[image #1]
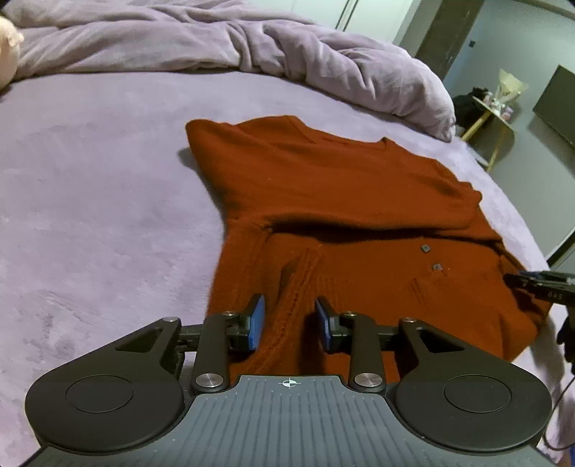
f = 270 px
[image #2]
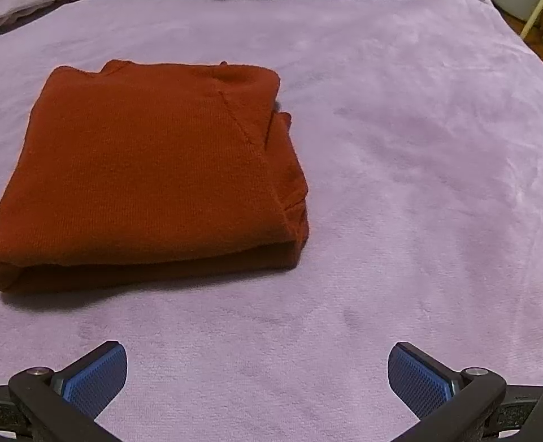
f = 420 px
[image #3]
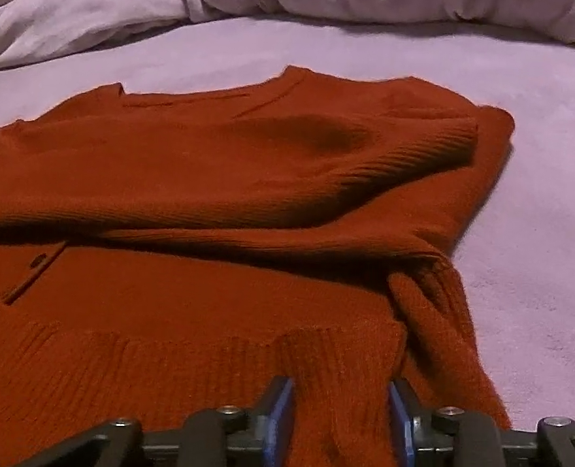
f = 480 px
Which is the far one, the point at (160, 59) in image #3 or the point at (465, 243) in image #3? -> The point at (160, 59) in image #3 lies farther out.
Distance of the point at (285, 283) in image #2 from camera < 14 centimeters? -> Nope
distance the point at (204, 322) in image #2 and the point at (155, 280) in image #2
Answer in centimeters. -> I get 4.5 centimeters.
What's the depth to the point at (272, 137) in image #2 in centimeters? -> Roughly 31.8 centimeters from the viewpoint.
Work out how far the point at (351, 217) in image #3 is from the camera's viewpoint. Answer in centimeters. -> 22.8 centimeters, roughly.
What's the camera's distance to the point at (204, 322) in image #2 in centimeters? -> Close to 25.3 centimeters.
